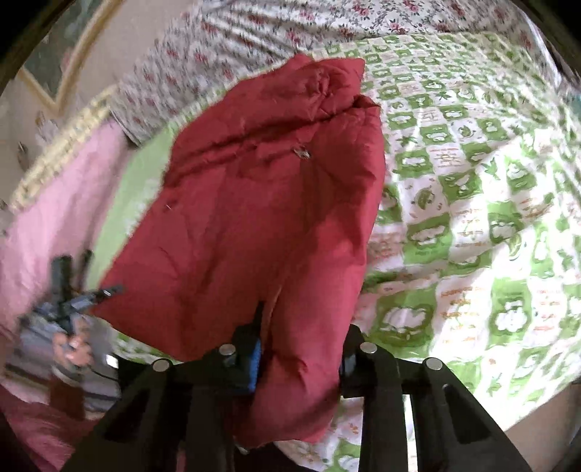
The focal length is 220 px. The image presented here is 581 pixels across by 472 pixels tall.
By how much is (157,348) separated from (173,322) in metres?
0.05

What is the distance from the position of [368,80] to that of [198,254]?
435mm

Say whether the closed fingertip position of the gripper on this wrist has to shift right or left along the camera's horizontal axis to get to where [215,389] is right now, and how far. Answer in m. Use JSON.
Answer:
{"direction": "left", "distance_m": 0.026}

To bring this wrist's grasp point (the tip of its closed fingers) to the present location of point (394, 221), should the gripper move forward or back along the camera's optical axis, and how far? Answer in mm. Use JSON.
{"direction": "forward", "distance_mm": 47}

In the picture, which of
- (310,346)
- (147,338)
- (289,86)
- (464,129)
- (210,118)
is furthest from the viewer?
(210,118)

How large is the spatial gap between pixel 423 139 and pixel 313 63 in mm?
249

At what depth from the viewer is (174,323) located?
243mm

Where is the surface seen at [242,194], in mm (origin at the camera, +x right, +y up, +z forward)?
(-68, 70, 279)

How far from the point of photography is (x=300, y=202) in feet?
0.69

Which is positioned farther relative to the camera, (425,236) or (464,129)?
(464,129)

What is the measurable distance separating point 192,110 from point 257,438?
2.805 feet

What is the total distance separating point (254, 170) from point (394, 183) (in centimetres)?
18.4

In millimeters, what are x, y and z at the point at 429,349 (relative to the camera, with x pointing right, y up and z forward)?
(70, -52, 93)

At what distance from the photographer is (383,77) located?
1.006 ft

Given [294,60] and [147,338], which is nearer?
[147,338]

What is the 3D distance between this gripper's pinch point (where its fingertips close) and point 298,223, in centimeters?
9.4

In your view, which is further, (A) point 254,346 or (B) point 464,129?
(B) point 464,129

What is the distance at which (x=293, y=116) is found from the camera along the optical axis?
280 mm

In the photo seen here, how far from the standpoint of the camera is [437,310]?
10.3cm

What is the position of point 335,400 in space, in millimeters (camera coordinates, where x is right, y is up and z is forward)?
(15, -58, 70)

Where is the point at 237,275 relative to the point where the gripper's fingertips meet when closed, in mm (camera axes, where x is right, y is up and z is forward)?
(-59, 10, 89)

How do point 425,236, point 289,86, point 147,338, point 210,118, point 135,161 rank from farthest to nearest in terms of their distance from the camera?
point 135,161, point 210,118, point 289,86, point 147,338, point 425,236

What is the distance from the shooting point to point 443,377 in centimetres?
5.6

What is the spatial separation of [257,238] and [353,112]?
0.20 m

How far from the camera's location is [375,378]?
6.2 cm

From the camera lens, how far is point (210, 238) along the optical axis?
28.7 centimetres

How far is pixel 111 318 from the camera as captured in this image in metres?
0.27
